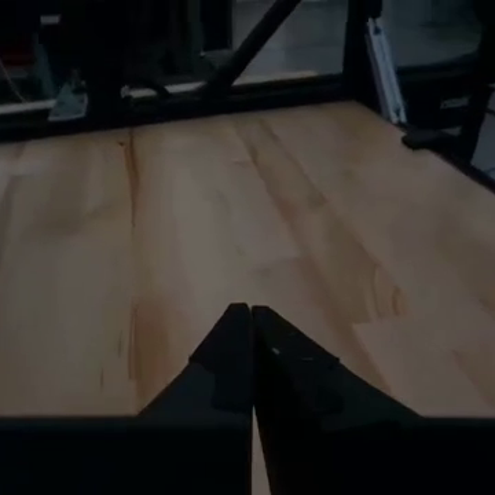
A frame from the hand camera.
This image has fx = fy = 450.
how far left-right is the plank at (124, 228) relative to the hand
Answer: 3.7 in to the left
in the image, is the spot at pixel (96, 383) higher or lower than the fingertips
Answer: lower
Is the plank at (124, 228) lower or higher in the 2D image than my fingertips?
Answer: higher
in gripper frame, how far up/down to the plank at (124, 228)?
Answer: 2.5 in down
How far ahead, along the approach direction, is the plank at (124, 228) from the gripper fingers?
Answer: 11.3 in
